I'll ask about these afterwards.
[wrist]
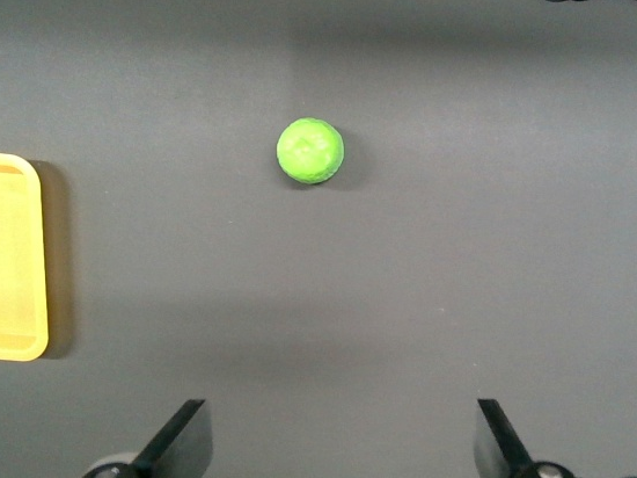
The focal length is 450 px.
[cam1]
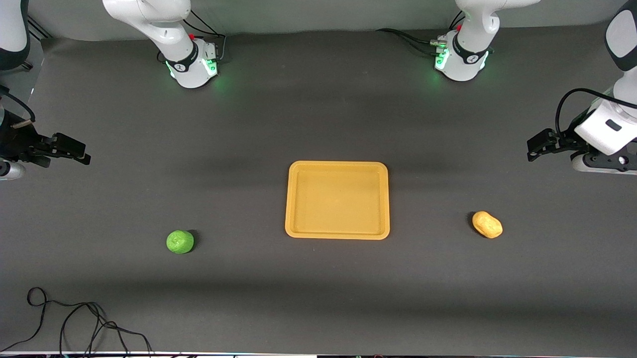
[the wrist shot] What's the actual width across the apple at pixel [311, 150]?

about 7.1 centimetres

